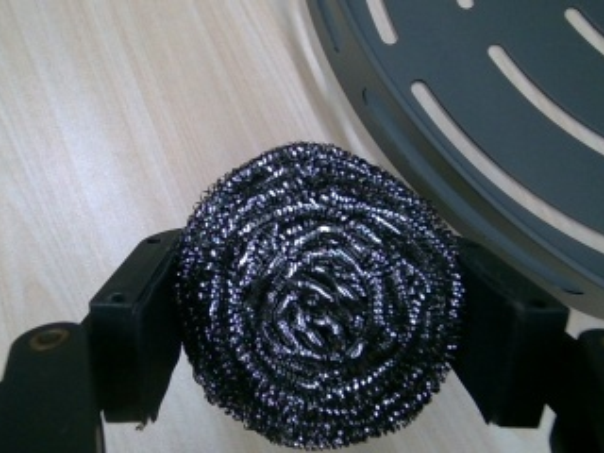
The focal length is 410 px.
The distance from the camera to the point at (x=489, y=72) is 0.193 m.
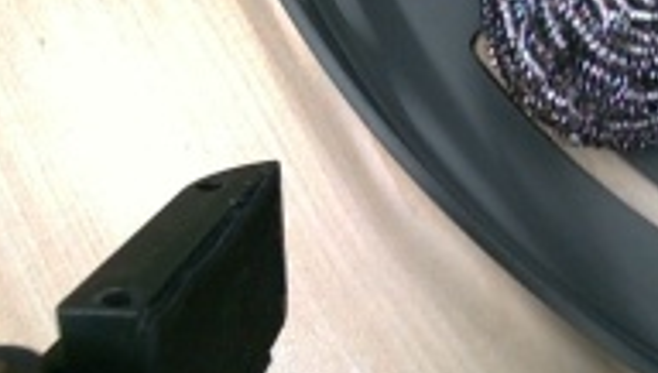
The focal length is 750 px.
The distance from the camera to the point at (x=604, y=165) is 0.161 m.
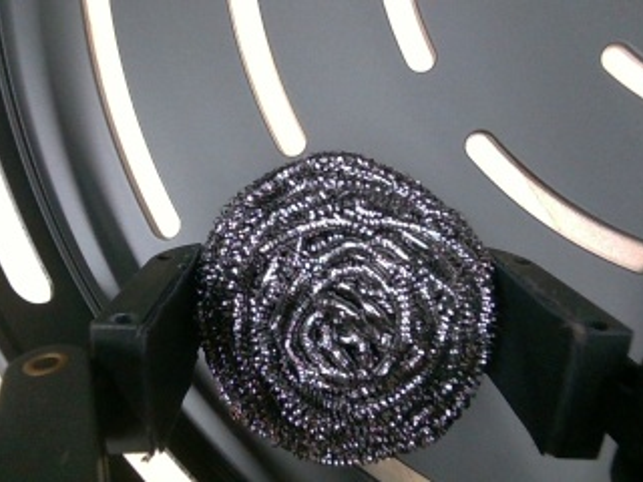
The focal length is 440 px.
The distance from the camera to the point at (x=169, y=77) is 0.116 m.
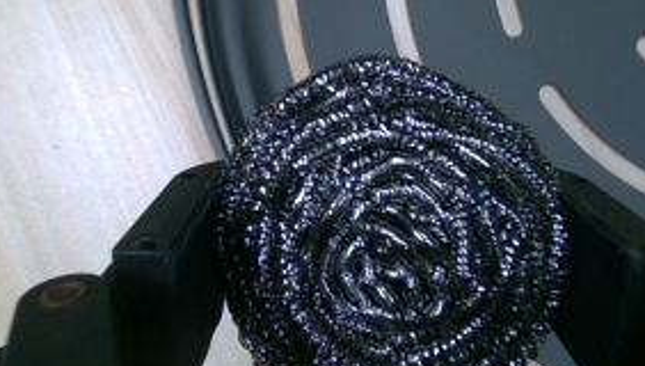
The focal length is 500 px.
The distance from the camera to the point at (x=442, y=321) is 0.076 m.
